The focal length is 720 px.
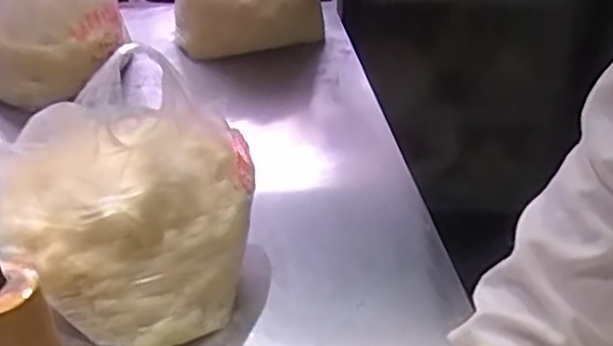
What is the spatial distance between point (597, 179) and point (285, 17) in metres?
0.931

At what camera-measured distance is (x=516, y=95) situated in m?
1.942

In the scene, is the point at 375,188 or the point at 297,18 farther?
the point at 297,18

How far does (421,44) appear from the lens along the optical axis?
181.2cm

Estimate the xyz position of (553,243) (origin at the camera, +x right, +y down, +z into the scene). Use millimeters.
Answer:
(134, 38, 385)

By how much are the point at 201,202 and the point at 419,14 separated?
3.973ft

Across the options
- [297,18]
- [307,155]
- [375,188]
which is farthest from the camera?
[307,155]

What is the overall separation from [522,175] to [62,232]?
150.0cm

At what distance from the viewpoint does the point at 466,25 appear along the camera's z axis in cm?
185.4

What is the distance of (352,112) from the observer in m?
1.210

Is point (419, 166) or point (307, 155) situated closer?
point (307, 155)

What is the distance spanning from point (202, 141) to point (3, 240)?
212 millimetres

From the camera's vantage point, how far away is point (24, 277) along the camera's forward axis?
61.6 cm

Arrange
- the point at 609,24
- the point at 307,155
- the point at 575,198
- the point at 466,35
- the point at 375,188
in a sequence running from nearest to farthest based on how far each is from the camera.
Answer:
the point at 575,198 < the point at 375,188 < the point at 307,155 < the point at 609,24 < the point at 466,35

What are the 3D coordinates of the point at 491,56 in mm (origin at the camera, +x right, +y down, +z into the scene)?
(490, -307, 1901)

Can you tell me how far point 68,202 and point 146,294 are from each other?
0.114 m

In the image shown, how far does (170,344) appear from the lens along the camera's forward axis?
0.709 m

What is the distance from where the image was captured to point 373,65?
176.2 centimetres

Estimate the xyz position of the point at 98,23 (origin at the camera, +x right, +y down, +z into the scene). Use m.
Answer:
(-0.308, -0.221, 1.075)

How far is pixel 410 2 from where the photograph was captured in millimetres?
1753

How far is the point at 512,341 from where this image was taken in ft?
1.222

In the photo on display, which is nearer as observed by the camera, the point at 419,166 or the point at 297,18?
the point at 297,18

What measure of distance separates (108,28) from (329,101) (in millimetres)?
374
